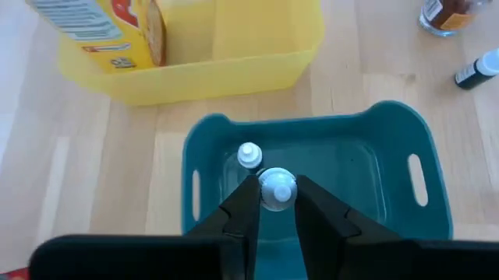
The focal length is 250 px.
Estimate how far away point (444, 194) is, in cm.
14.5
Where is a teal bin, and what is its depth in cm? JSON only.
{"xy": [351, 151], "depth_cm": 21.2}
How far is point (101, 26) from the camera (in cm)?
15.8
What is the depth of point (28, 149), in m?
0.230
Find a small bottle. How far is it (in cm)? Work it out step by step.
Pixel: (480, 71)
Edges: (475, 62), (485, 80)
Size in pixels = √((485 - 475)² + (80 - 62)²) = 21 px
True size ≈ 1.7 cm
Depth = focal length · true size / size in pixels = 250 · 1.7 / 21 = 20.2 cm
